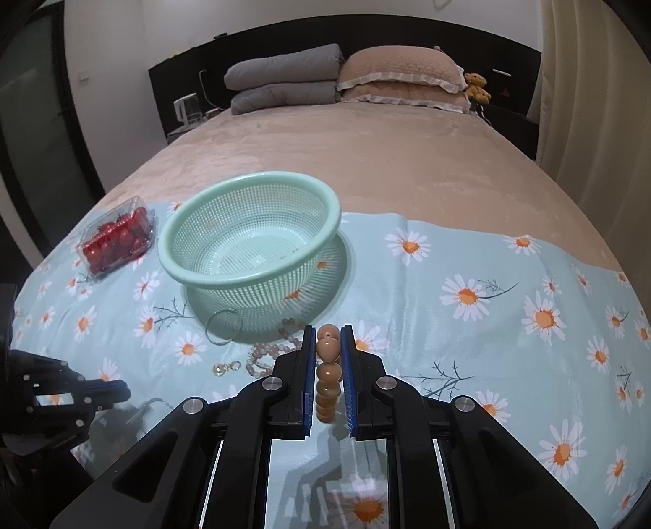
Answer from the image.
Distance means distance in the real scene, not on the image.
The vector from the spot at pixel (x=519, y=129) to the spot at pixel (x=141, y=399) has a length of 187 cm.
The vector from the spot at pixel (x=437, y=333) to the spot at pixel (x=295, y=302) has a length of 15 cm.
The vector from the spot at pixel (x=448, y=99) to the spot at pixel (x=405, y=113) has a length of 33 cm.
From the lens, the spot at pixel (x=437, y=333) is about 23 cm away.
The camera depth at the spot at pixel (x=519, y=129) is 106 cm.
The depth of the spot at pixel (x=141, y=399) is 19 cm.
